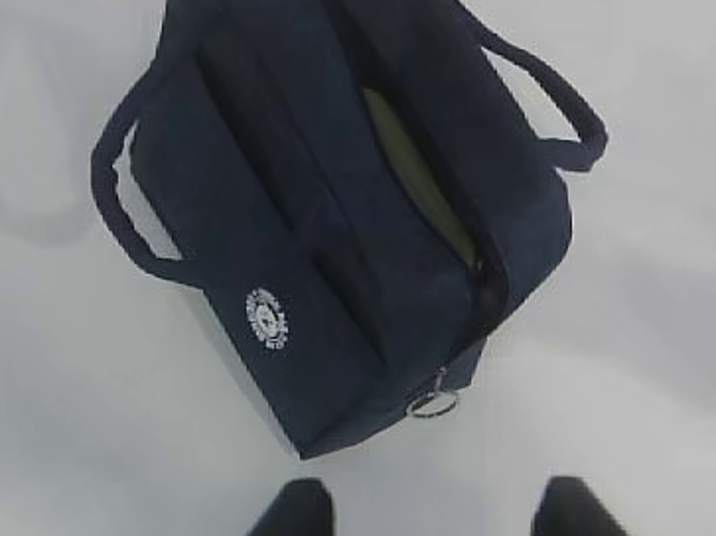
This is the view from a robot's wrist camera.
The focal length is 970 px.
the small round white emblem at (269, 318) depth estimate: 50.8 cm.
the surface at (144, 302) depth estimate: 58.1 cm.
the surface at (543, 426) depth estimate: 60.6 cm.
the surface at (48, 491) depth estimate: 52.0 cm.
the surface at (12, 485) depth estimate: 51.8 cm.
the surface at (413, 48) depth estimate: 48.9 cm.
